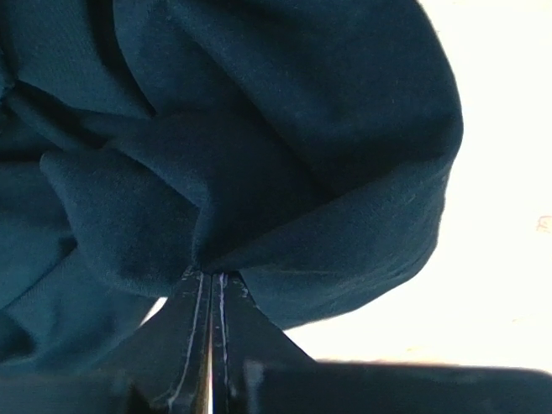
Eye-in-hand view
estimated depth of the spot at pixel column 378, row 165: 228 mm
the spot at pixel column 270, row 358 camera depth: 81 mm
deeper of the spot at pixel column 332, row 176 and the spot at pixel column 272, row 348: the spot at pixel column 332, row 176
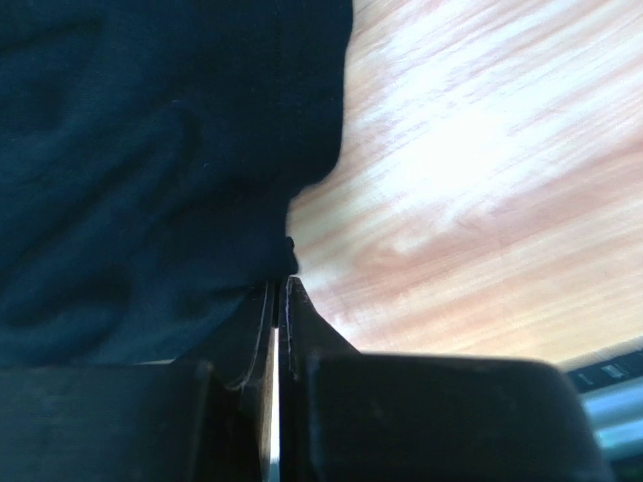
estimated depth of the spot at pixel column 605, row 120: 140 mm
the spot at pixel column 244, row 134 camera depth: 141 mm
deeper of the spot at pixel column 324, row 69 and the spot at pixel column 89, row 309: the spot at pixel column 89, row 309
